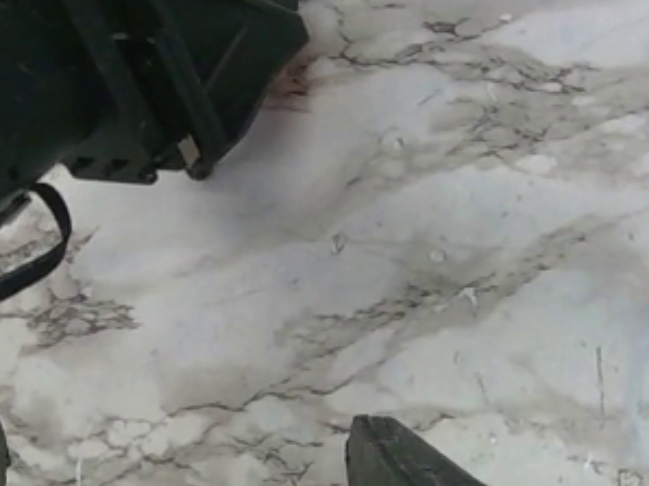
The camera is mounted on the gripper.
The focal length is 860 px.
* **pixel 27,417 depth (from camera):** 16 in.
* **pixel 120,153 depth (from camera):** 11 in.
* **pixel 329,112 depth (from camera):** 14 in.
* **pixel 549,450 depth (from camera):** 11 in.
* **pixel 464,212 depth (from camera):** 13 in.
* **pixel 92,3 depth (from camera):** 10 in.
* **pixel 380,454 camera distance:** 5 in.
